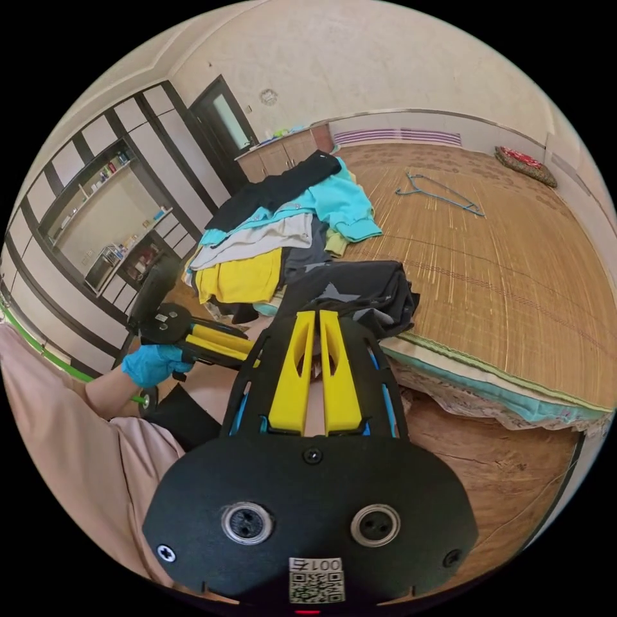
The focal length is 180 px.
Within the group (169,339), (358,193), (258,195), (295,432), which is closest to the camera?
(295,432)

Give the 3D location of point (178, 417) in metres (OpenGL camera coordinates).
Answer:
(-0.237, -0.188, -0.240)

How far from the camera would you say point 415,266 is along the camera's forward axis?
354 mm

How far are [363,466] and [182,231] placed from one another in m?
3.069

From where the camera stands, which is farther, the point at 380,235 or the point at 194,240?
the point at 194,240

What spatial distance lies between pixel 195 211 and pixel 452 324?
315.7 centimetres

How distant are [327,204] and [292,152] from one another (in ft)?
5.075

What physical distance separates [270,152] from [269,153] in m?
0.028

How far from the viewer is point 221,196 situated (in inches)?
94.03

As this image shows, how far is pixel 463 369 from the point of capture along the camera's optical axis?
0.736 ft

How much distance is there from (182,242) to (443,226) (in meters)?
2.977

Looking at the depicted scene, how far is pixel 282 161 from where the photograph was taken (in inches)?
59.21

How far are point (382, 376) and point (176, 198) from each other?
314.5cm

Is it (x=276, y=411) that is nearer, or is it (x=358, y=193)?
(x=276, y=411)

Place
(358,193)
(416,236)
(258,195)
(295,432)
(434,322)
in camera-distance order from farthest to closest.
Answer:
1. (258,195)
2. (358,193)
3. (416,236)
4. (434,322)
5. (295,432)

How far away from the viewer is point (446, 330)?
0.263 metres

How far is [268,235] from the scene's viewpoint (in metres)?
0.509

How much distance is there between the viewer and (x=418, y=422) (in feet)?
1.929

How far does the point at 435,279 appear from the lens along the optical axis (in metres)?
0.323

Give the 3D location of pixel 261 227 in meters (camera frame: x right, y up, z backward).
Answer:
(-0.161, 0.281, -0.545)

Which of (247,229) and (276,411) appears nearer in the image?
(276,411)

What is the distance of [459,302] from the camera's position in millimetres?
279

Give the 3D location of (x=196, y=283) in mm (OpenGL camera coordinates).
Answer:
(-453, 115, -637)
